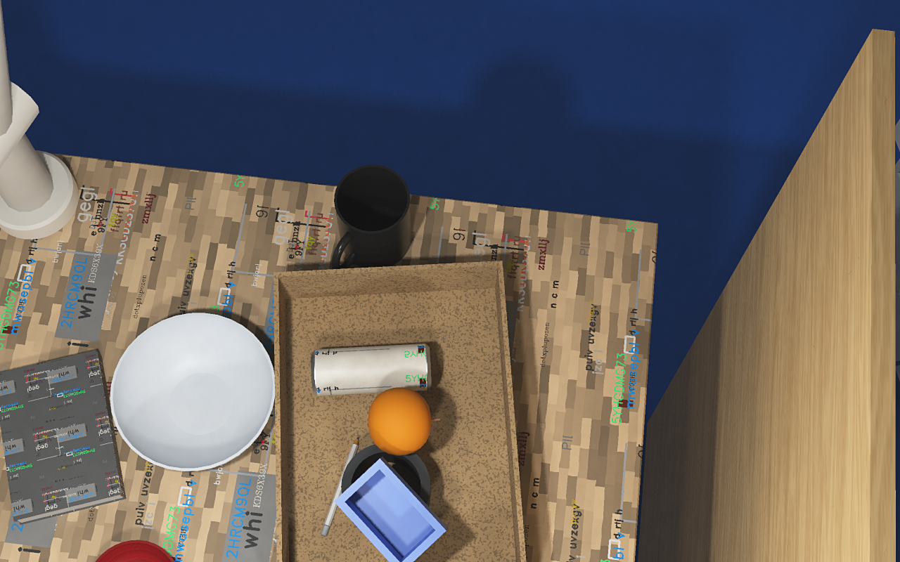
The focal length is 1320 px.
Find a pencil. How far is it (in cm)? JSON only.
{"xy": [338, 492], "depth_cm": 147.5}
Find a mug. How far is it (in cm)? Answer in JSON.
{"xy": [372, 211], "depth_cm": 160.6}
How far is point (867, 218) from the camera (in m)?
1.141
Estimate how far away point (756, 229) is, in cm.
260.0
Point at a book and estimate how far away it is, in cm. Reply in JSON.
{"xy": [59, 438], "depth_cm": 147.8}
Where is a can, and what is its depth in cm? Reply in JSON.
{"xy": [370, 369], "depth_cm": 148.0}
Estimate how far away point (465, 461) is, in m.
1.496
